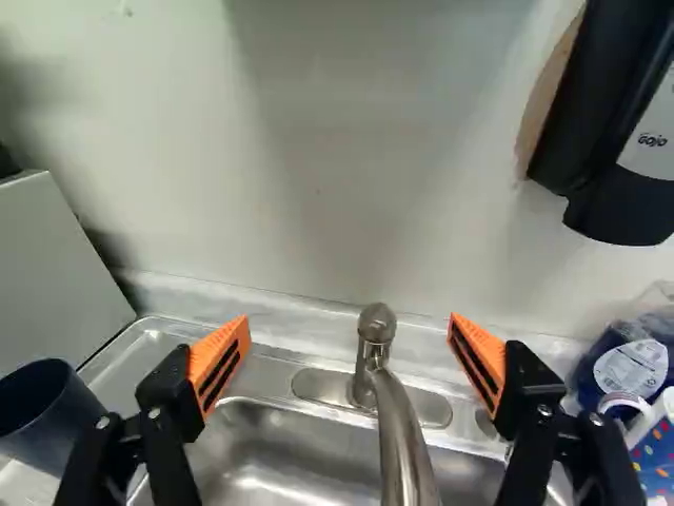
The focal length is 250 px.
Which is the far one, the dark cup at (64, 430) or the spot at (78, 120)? The spot at (78, 120)
